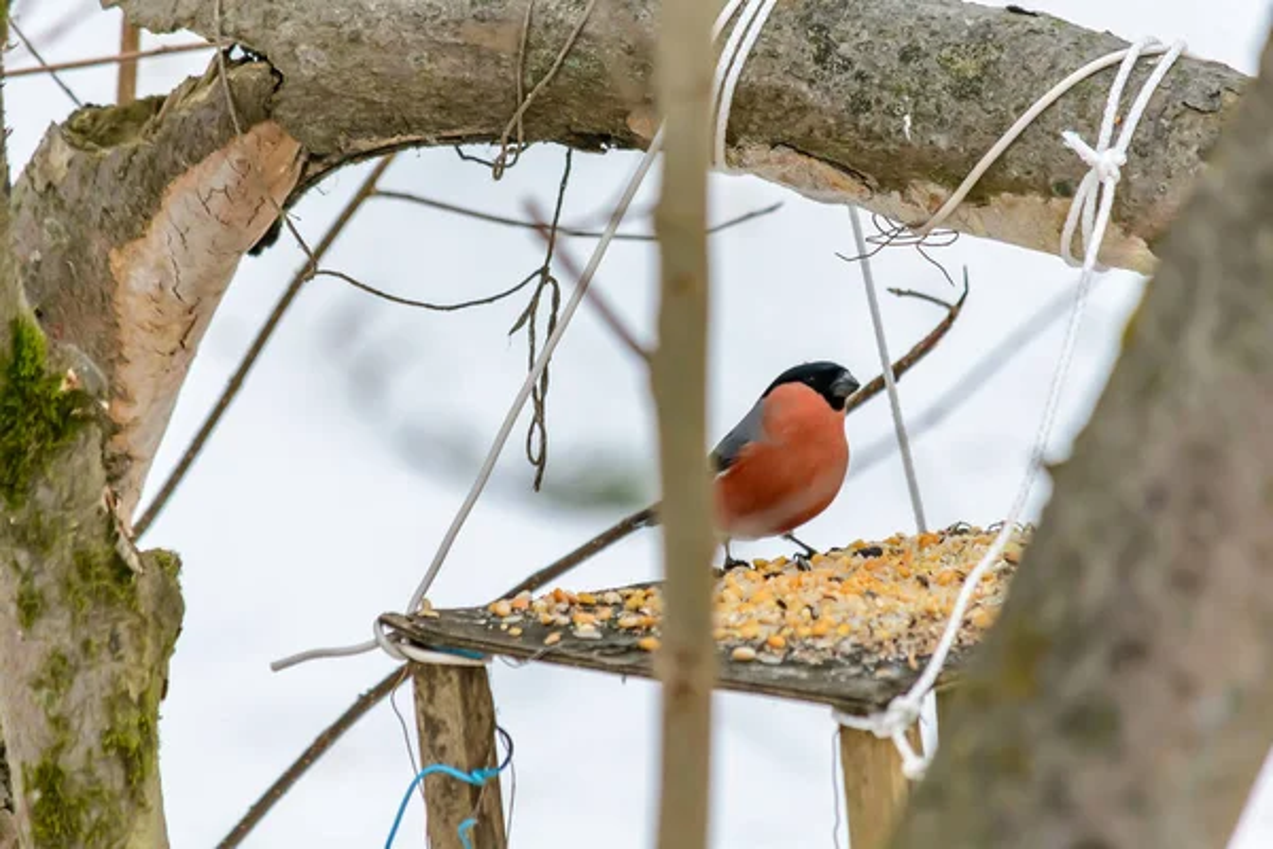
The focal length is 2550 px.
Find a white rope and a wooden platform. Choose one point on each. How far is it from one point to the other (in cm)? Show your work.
White rope: at (1093, 236), depth ~ 131.6 cm
Wooden platform: at (764, 648), depth ~ 125.9 cm
Gap across the image ~ 27.0 cm
Depth gap = 131.6 - 125.9 = 5.7 cm
Total distance = sqrt(gap across the image**2 + depth gap**2) = sqrt(27.0**2 + 5.7**2) = 27.6 cm
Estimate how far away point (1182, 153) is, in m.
1.437
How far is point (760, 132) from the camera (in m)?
1.563
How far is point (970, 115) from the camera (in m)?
1.500
